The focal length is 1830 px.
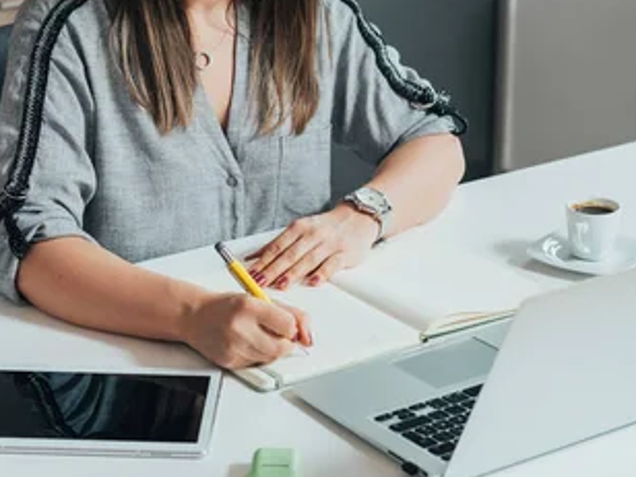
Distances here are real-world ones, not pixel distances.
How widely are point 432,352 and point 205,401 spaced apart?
25 cm

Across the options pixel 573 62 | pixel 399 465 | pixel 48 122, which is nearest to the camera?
pixel 399 465

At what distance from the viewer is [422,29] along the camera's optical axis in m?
4.13

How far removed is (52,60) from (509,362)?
0.79 metres

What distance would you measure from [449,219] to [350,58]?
27 cm

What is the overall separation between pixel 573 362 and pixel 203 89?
30.2 inches

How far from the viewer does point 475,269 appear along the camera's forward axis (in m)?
2.08

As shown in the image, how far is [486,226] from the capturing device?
2.20m

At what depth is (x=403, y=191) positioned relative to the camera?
2205 millimetres

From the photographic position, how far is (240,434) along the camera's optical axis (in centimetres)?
170

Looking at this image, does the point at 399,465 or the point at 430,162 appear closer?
the point at 399,465

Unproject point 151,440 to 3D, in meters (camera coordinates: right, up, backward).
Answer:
(-0.15, -0.18, -1.67)

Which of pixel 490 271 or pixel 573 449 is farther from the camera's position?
pixel 490 271

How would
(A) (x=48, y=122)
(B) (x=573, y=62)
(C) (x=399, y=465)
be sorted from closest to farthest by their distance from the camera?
1. (C) (x=399, y=465)
2. (A) (x=48, y=122)
3. (B) (x=573, y=62)

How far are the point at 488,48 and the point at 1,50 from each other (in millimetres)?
2237

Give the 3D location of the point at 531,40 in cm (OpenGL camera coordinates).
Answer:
(50, 46, -423)

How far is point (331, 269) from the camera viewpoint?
6.75 feet

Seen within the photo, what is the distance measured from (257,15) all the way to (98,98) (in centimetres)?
25

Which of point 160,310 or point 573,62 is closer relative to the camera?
point 160,310

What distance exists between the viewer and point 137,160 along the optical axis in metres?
2.18

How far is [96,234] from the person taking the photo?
7.25ft

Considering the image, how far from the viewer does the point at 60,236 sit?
6.58 ft

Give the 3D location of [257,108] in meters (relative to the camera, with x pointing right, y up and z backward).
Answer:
(-0.08, 0.16, -2.24)
